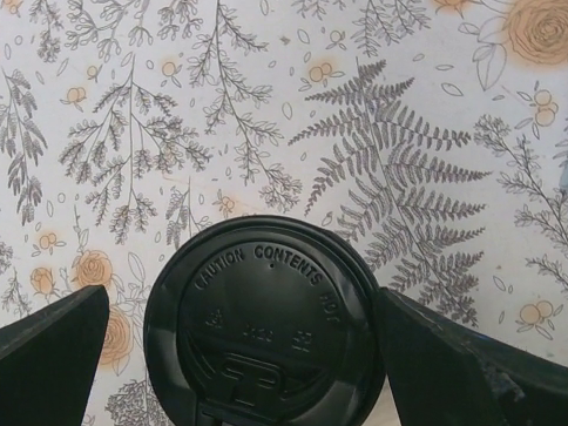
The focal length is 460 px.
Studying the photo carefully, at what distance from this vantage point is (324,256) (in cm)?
14.6

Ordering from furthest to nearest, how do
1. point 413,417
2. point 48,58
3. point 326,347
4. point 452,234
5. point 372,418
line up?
point 48,58
point 452,234
point 372,418
point 326,347
point 413,417

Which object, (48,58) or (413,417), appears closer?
(413,417)

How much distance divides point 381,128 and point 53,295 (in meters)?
0.234

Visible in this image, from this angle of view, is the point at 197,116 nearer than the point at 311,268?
No

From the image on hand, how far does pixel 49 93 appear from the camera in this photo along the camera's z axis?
30.5cm

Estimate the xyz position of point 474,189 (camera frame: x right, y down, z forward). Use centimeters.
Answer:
(10.4, -1.2, 26.1)

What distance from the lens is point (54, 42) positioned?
1.009 ft

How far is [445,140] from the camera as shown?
0.265 m

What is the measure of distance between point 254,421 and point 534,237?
0.615ft

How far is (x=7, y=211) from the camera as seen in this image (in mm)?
303

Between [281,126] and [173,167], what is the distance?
0.072 meters

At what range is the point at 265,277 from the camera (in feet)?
0.478

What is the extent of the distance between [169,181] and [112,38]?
0.105m

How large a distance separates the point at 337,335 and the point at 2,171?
0.276 metres

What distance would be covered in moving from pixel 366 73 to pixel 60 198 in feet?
0.689

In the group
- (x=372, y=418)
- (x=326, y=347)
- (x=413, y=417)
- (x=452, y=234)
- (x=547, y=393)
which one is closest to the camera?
(x=547, y=393)

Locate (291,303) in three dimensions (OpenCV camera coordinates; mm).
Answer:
(2, 29, 145)

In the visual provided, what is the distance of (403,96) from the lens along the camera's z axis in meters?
0.271

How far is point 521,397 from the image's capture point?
0.241ft

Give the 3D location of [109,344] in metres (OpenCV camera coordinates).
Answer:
(-0.112, 0.085, 0.284)

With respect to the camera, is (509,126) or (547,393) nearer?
(547,393)

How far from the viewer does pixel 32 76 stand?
30.8 centimetres
